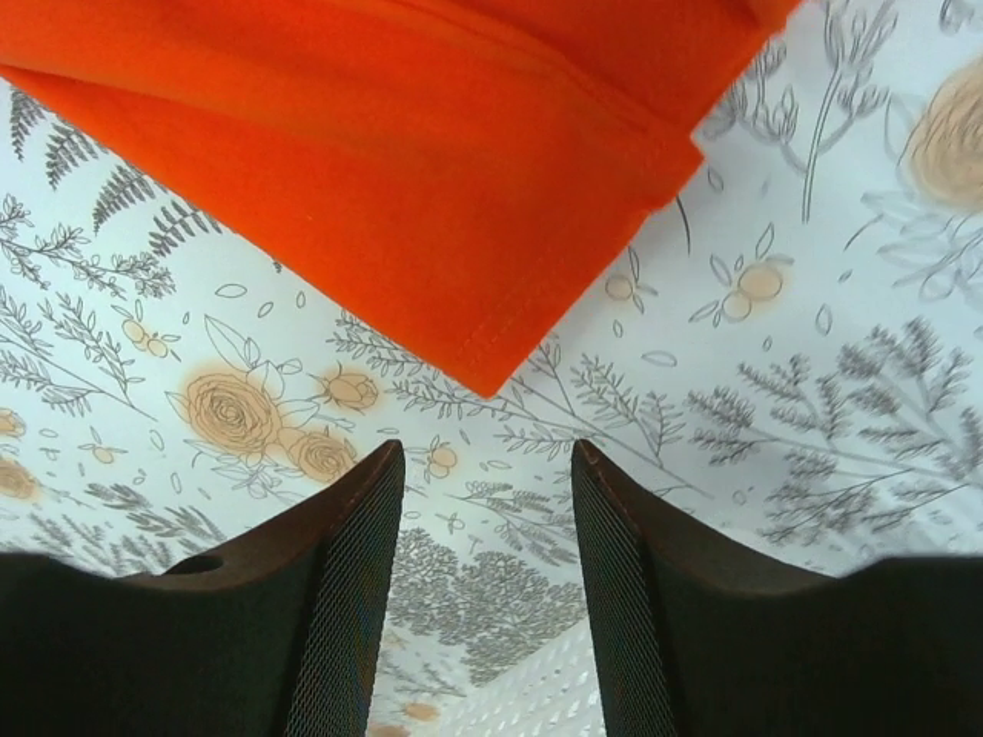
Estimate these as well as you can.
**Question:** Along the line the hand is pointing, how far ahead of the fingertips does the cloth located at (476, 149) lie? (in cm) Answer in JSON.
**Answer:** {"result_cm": 7.7}

